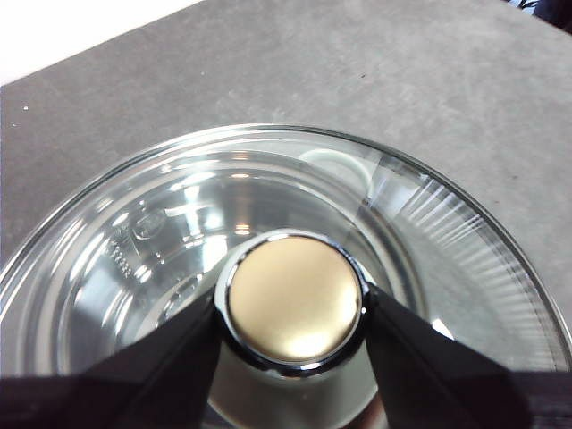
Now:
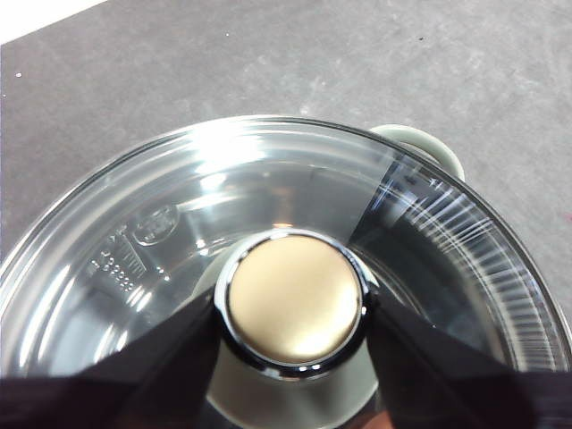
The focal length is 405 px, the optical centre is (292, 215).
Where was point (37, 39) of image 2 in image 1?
[39, 78]
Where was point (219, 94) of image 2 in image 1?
[196, 122]
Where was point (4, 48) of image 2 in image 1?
[11, 85]
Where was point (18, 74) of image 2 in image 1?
[25, 107]
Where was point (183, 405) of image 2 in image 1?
on the gripper
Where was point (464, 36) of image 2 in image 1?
[399, 73]
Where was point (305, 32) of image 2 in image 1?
[267, 71]
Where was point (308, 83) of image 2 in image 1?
[270, 113]
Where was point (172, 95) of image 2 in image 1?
[156, 123]
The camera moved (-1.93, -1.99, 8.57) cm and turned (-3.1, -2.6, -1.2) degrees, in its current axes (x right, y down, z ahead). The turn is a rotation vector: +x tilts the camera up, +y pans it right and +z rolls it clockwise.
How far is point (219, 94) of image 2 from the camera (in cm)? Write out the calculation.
In image 1: (196, 122)
Lens distortion: small
With the camera's turn undone = (196, 122) rotated by (3.1, 2.6, 1.2) degrees = (216, 98)
Parallax in y = 98 - 94 = 4 px, too small to triangulate
Depth: about 41.6 cm
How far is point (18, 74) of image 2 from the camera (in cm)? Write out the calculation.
In image 1: (25, 107)
Lens distortion: small
With the camera's turn undone = (25, 107) rotated by (3.1, 2.6, 1.2) degrees = (49, 81)
Parallax in x = 49 - 18 = 31 px
Pixels from centre = 49 - 292 = -243 px
Depth = (focal length * move right - pixels from centre * move ahead) / parallax = (405 * (-1.93) - (-243) * 8.57) / 31 = (-781.65 - (-2082.51)) / 31 = 1300.86 / 31 = 42.0 cm
